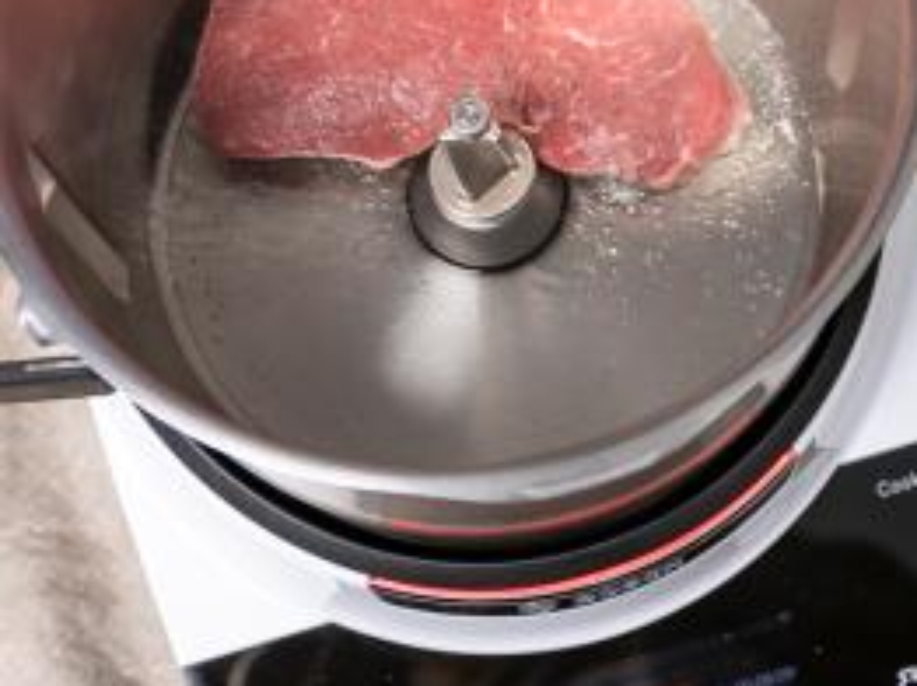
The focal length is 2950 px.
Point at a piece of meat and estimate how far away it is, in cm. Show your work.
Pixel: (449, 33)
Edge pixels: (211, 12), (729, 75)
Size in the image = sqrt((729 - 211)^2 + (75 - 12)^2) = 522 px
Real size ≈ 17.2 cm
Depth = focal length * real size / size in the image = 2950 * 17.2 / 522 = 97.2 cm
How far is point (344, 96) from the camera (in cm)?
96.8
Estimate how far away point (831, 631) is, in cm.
90.9
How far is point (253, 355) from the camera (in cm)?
92.9
